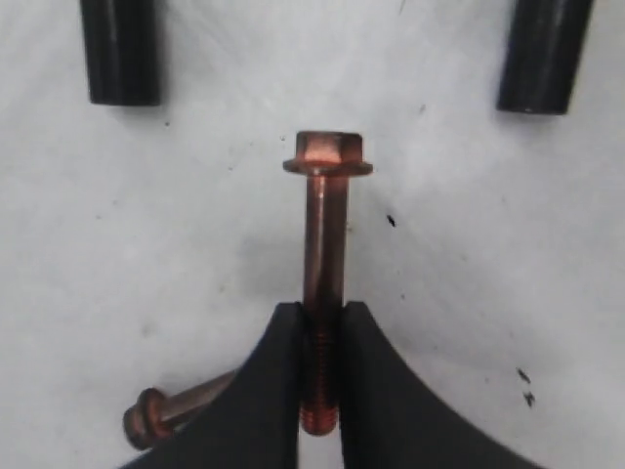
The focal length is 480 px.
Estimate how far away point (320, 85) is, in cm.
14.4
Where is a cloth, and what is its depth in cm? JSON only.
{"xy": [195, 244], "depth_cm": 15.9}
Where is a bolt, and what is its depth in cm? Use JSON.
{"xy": [323, 234], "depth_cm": 10.9}
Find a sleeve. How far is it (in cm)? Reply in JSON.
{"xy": [120, 49], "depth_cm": 12.9}
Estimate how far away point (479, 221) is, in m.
0.154
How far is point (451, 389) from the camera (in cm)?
17.0
